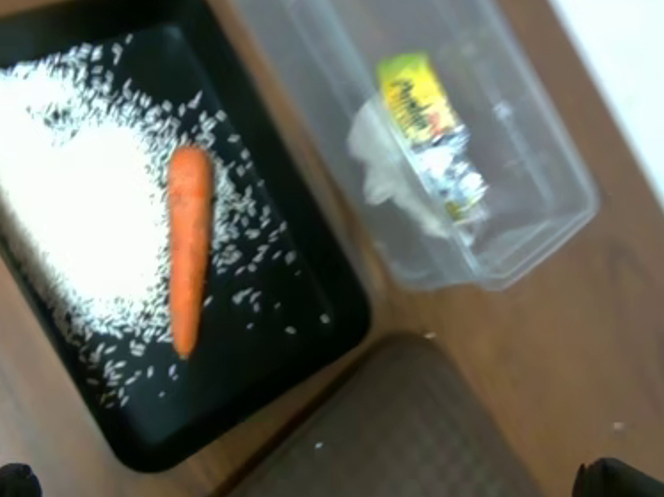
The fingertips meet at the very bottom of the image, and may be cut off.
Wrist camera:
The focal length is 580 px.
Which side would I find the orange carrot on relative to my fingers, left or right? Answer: left
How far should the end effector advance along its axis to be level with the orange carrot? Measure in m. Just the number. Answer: 0.262
